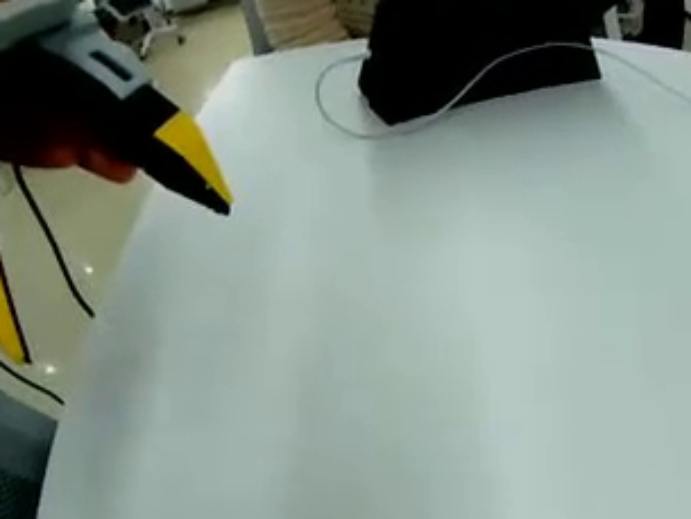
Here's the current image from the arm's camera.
In three-dimensional space, how far apart are the point at [671, 332] and the point at [374, 350]?
[A] 26.0 cm
[B] 15.9 cm
B
If I'm looking through this camera, how far away is the point at [529, 447]?
[A] 38.0 cm
[B] 8.7 cm
[C] 18.2 cm
[D] 79.3 cm
C
How far away does the point at [621, 10] sit from the point where this was shot?
[A] 173.8 cm
[B] 373.5 cm
A
In terms of distance from the camera, does the point at [404, 316] exceed the point at [594, 166]?
[A] No
[B] Yes
A
